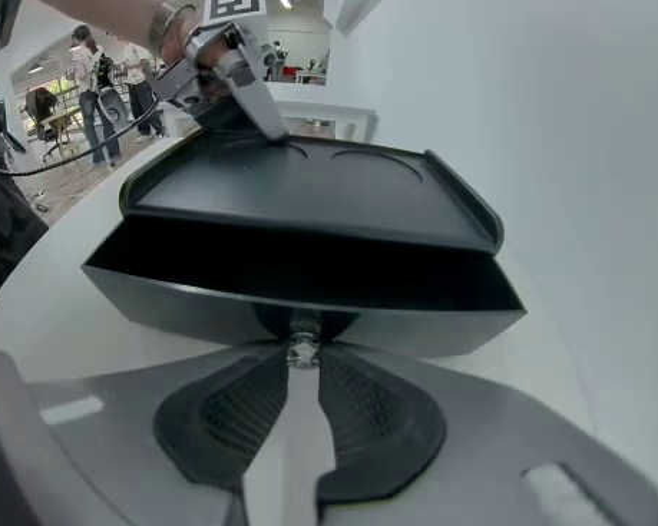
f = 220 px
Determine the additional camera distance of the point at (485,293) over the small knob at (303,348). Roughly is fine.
23 millimetres.

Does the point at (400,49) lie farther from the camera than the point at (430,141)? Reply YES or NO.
YES.

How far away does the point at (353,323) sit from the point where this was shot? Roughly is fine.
106 millimetres.

